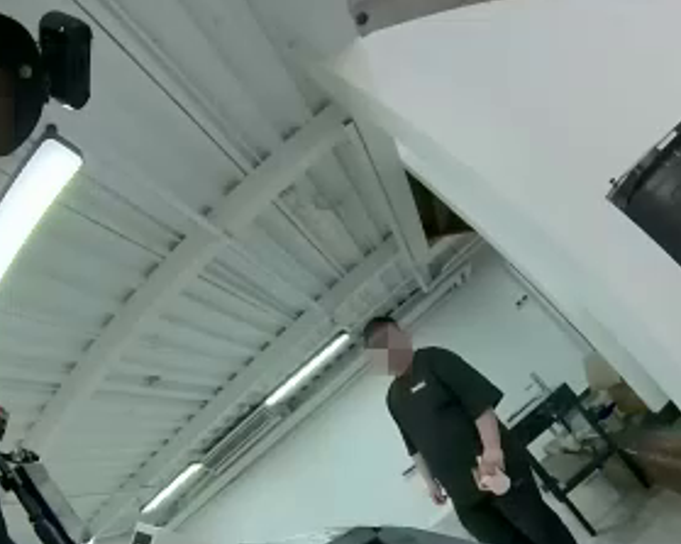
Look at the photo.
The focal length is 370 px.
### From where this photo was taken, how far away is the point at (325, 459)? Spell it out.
fourteen feet

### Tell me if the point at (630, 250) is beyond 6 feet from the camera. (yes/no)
no

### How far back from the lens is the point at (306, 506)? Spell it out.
thirteen feet

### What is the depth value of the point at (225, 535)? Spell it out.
fourteen feet

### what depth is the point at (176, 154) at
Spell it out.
six feet

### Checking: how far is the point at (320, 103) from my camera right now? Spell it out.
seven feet

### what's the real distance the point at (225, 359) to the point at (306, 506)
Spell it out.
eight feet

